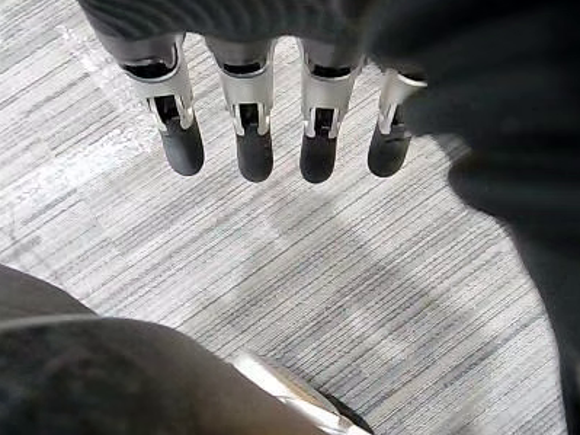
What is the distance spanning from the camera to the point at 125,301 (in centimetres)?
60.9

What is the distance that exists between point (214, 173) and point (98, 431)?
60.3cm

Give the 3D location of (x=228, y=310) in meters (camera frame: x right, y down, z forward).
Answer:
(-0.085, 0.132, 0.611)

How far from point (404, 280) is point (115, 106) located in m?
0.506

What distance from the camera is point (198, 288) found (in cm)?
61.7

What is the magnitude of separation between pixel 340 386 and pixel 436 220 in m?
0.278

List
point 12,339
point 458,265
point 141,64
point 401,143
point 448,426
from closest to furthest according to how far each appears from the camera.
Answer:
point 12,339 → point 141,64 → point 401,143 → point 448,426 → point 458,265

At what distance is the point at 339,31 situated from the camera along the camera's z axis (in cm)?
8.0

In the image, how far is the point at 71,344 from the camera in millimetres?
86

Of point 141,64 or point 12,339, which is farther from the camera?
point 141,64

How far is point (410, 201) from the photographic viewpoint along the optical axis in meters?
0.663

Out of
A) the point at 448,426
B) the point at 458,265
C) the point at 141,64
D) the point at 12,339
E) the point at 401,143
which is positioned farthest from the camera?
the point at 458,265

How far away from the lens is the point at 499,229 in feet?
2.159

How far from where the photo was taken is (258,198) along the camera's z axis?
0.655m

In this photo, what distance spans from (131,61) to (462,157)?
0.082 meters

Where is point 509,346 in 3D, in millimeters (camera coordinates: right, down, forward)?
(309, 183, 619)

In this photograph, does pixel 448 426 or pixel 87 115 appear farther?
pixel 87 115

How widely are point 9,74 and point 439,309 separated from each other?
74.2 cm

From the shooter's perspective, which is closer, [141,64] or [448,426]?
[141,64]

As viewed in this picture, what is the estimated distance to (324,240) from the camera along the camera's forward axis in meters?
0.643

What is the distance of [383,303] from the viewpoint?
62.4 cm

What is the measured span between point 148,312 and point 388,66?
0.599m

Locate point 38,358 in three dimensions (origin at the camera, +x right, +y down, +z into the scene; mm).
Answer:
(-47, 26, 79)
